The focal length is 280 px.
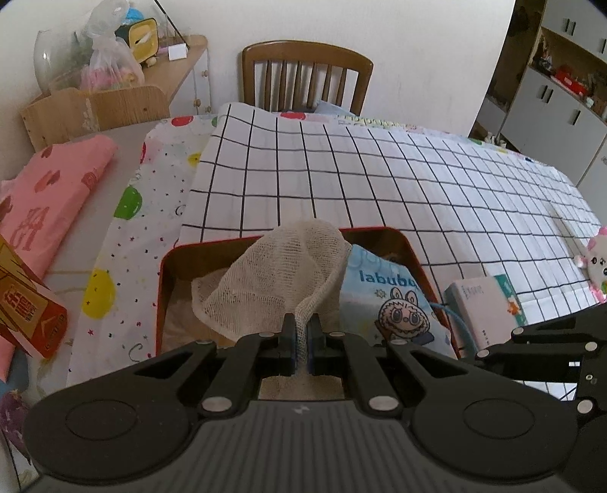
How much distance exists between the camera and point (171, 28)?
2.072 feet

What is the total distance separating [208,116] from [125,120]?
16.2 centimetres

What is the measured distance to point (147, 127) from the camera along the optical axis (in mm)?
395

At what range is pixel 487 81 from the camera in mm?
973

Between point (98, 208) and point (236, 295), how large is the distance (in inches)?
9.74

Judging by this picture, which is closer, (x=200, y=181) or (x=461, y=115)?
(x=200, y=181)

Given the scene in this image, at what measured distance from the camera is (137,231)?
0.266 metres

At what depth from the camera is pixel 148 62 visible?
571mm

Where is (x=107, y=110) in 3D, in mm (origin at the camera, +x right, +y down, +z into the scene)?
(-344, -253, 371)

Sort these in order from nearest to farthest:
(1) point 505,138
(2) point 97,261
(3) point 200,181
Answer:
1. (2) point 97,261
2. (3) point 200,181
3. (1) point 505,138

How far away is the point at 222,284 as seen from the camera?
0.560 feet

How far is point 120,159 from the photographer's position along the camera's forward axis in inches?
13.27

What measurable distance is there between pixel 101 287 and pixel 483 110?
328.4 cm

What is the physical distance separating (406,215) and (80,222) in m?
0.392

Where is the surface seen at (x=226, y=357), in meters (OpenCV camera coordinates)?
(-0.024, 0.033, 0.084)

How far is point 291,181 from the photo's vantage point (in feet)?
1.082

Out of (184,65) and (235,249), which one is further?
(184,65)

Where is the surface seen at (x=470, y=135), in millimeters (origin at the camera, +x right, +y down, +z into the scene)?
(1665, -1152, 2241)

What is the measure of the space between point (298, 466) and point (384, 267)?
13.2 cm

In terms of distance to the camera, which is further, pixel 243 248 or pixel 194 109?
pixel 194 109

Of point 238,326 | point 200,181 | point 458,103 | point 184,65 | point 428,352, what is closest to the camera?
point 428,352

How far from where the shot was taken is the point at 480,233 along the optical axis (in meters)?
0.316

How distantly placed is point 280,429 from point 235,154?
340mm
